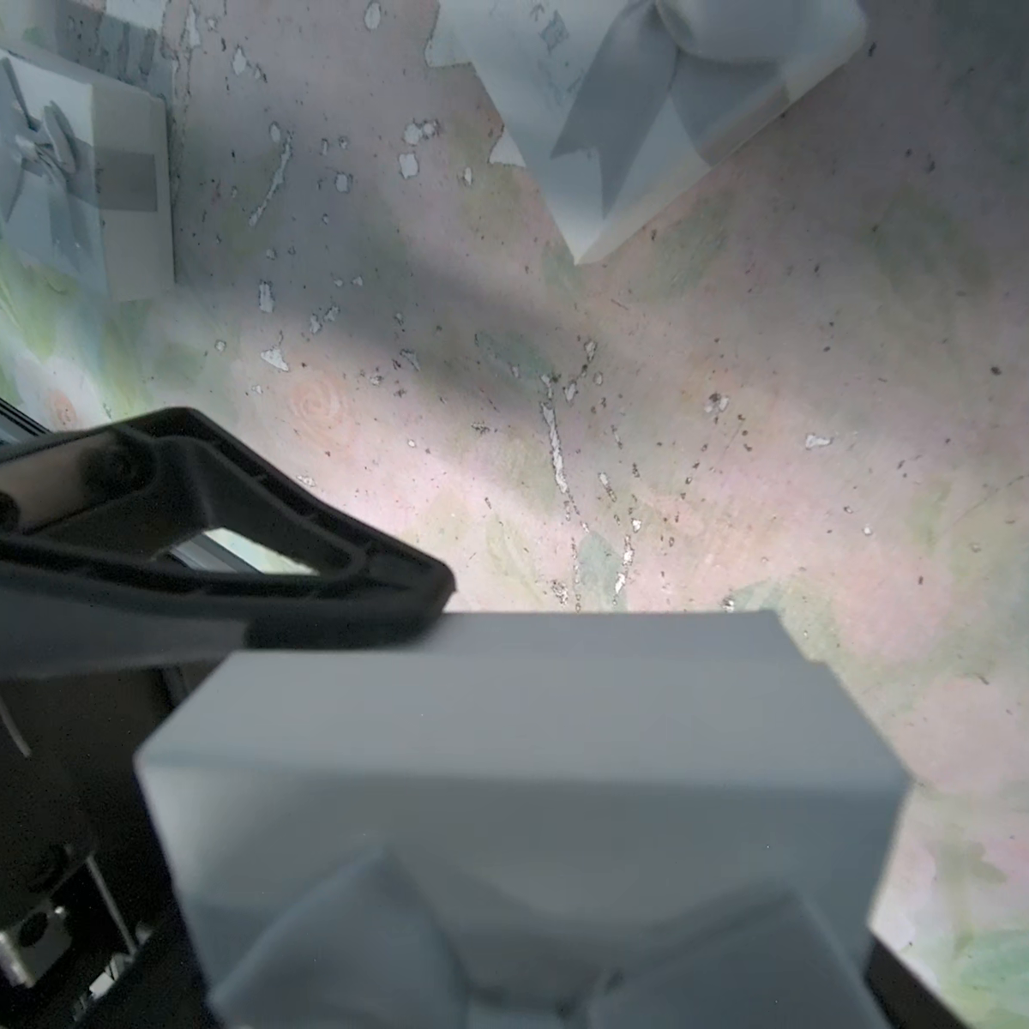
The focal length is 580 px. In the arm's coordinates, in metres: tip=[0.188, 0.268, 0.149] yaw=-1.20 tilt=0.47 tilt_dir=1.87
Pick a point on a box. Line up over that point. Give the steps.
Box: pixel (81, 201)
Going straight down, the gripper lands at: (687, 533)
Offset right in the image ≈ -0.244 m
Offset up in the image ≈ 0.100 m
Image right, in the arm's axes = (cos(yaw), sin(yaw)) = (cos(-1.20), sin(-1.20)) = (0.362, -0.932)
Image up, in the arm's axes = (-sin(yaw), cos(yaw)) = (0.932, 0.362)
Move = offset right · image right + offset up · image up = -0.244 · (0.362, -0.932) + 0.100 · (0.932, 0.362) = (0.005, 0.264) m
New position = tip + move = (0.188, 0.268) + (0.005, 0.264) = (0.193, 0.532) m
Distance to move = √(0.005² + 0.264²) = 0.264 m
Lined up before the move (within 0.02 m)? 0.264 ≥ 0.02, so no
